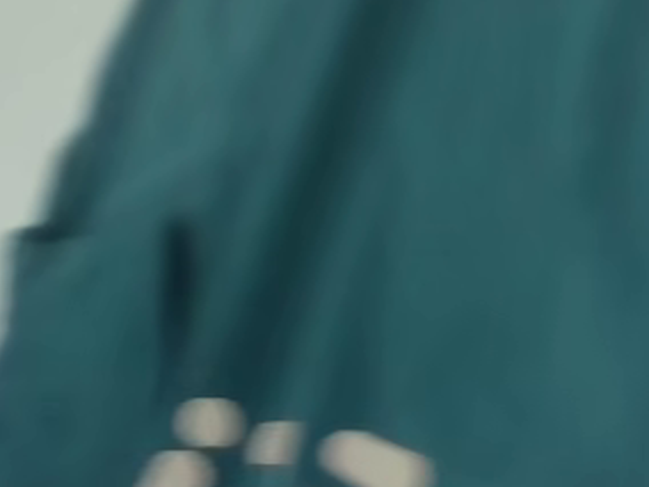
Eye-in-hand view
Please tell me the depth of the shirt at <577, 51> as seen from the camera.
0.352m
Under 0.3m from the camera, the spot at <371, 117>? (Y/N)
N
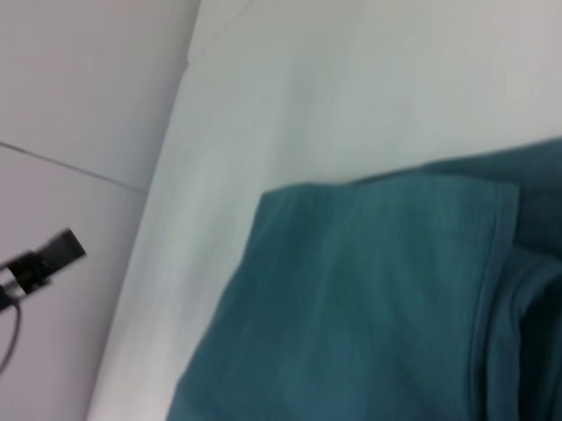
Please tell me the depth of the folded shirt at <369, 307> as seen from the camera.
0.277m
Under 0.1m from the camera, the spot at <515, 316>? (Y/N)
N
